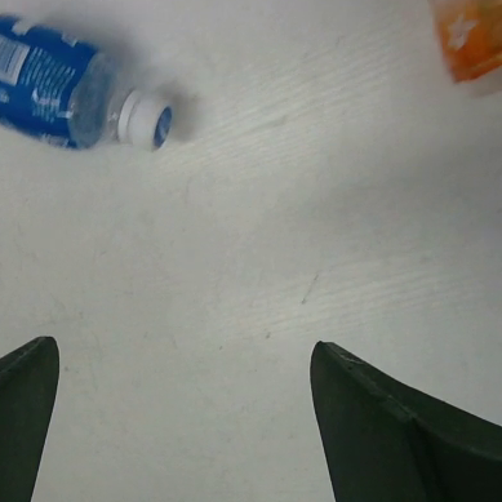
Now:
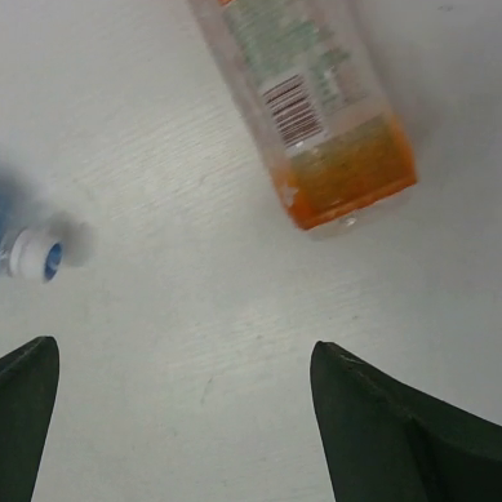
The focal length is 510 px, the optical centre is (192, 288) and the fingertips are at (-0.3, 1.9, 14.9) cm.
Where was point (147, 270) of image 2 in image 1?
[262, 147]
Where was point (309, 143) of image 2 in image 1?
out of view
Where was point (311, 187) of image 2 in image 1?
[495, 17]
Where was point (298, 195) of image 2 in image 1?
[475, 30]
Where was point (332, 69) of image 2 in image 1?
out of view
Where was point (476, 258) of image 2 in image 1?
out of view
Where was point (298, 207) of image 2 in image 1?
[471, 47]
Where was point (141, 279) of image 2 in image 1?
[254, 158]
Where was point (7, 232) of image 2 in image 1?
[116, 93]
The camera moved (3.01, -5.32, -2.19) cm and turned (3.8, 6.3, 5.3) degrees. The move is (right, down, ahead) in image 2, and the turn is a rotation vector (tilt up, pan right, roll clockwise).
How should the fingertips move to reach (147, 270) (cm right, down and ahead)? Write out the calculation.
Same point in image 1: (262, 147)
Lens distortion: small
Corrected for the turn = (262, 147) rotated by (-3.8, -6.3, -5.3) degrees = (193, 181)
Shift in y = 181 - 270 = -89 px
Pixels from centre = 181 - 288 = -107 px
Depth = (focal length * move down - pixels from centre * move ahead) / shift = (510 * (-5.32) - (-107) * (-2.19)) / (-89) = (-2713.2 - 234.33) / (-89) = -2947.53 / (-89) = 33.1 cm
Right of the camera = (x - centre x) * depth / focal length = (147 - 192) * 33.1 / 510 = -2.9 cm
Down from the camera = (y - centre y) * depth / focal length = (270 - 288) * 33.1 / 510 = -1.2 cm
From the fingertips = (right, down, depth) - fingertips = (-2.9, -1.2, 33.1) - (-0.3, 1.9, 14.9) = (-2.6, -3.1, 18.2) cm
Would closing now pinch that exact spot? no
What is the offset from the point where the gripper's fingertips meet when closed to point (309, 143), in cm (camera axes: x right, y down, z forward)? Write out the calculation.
Same point in image 1: out of view, so can't triangulate
Depth by eye: about 22.3 cm
Right of the camera = (x - centre x) * depth / focal length = (309 - 192) * 22.3 / 510 = 5.1 cm
Down from the camera = (y - centre y) * depth / focal length = (143 - 288) * 22.3 / 510 = -6.3 cm
From the fingertips = (right, down, depth) - fingertips = (5.1, -6.3, 22.3) - (-0.3, 1.9, 14.9) = (5.4, -8.2, 7.4) cm
Would closing now pinch that exact spot? no
